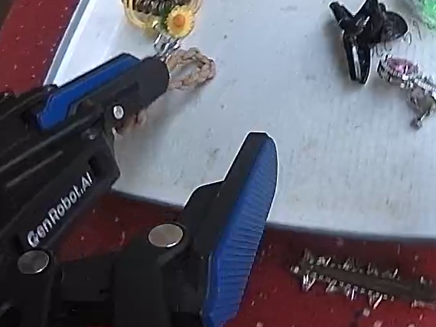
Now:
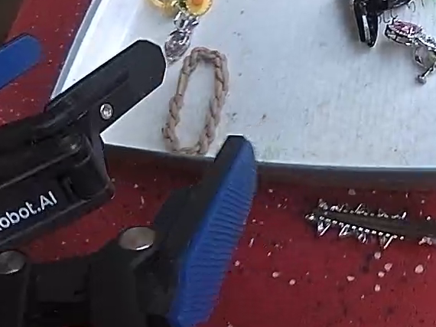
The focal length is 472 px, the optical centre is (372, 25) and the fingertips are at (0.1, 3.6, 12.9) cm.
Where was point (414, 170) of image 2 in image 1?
[407, 223]
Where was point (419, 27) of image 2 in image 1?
[415, 65]
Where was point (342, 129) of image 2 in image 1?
[330, 174]
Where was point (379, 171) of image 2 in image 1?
[369, 222]
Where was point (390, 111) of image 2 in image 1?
[382, 157]
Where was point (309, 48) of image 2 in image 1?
[296, 81]
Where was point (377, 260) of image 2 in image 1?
[366, 318]
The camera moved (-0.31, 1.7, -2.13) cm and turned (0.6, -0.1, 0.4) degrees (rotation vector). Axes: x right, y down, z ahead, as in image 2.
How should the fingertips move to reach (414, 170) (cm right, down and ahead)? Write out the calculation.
In image 1: (407, 223)
Lens distortion: too large to triangulate
Depth ≈ 15.4 cm
Right of the camera ≈ 1.4 cm
Down from the camera ≈ 4.9 cm
Offset = (right, down, depth) − fingertips = (1.4, 4.9, 15.4) − (0.1, 3.6, 12.9) = (1.3, 1.3, 2.5) cm
Would the fingertips close on that exact spot? no
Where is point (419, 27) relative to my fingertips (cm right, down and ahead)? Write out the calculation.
In image 1: (415, 65)
Lens distortion: small
Corrected for the turn = (415, 65) rotated by (-0.6, 0.1, -0.4) degrees = (416, 70)
Disparity in y = 70 − 27 = 43 px
Pixels from centre = 70 − 25 = 45 px
Depth = (focal length × move down − pixels from centre × move ahead) / disparity = (472 × 1.7 − 45 × (-2.13)) / 43 = (802.4 − (-95.85)) / 43 = 898.25 / 43 = 20.9 cm
Right of the camera = (x − centre x) × depth / focal length = (419 − 372) × 20.9 / 472 = 2.1 cm
Down from the camera = (y − centre y) × depth / focal length = (27 − 25) × 20.9 / 472 = 0.1 cm
Offset = (right, down, depth) − fingertips = (2.1, 0.1, 20.9) − (0.1, 3.6, 12.9) = (2.0, -3.5, 8.0) cm
Would the fingertips close on that exact spot? no
